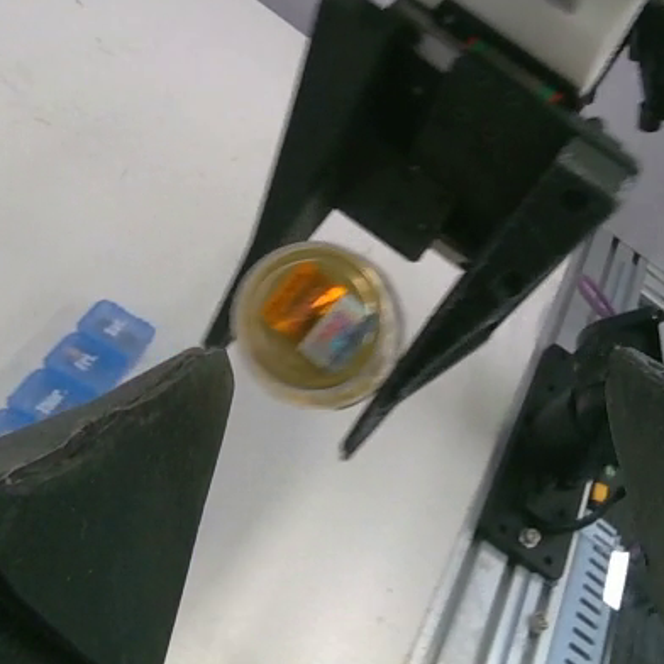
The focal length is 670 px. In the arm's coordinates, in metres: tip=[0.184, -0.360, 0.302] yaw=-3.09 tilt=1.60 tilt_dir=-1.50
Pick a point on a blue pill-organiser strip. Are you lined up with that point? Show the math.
Blue pill-organiser strip: at (92, 359)
Where the gripper would land if lowered vertically: (170, 637)
Offset right in the image ≈ -0.082 m
Offset up in the image ≈ 0.128 m
Image right, in the arm's axes = (cos(yaw), sin(yaw)) = (cos(-3.09), sin(-3.09)) = (-0.999, -0.052)
Image up, in the arm's axes = (-sin(yaw), cos(yaw)) = (0.052, -0.999)
Move = offset right * image right + offset up * image up = -0.082 * (-0.999, -0.052) + 0.128 * (0.052, -0.999) = (0.089, -0.124) m
Target = tip + move = (0.184, -0.360) + (0.089, -0.124) = (0.273, -0.484) m
Length of the move = sqrt(0.089^2 + (-0.124)^2) = 0.153 m
Lined up (within 0.02 m)? 0.153 >= 0.02, so no
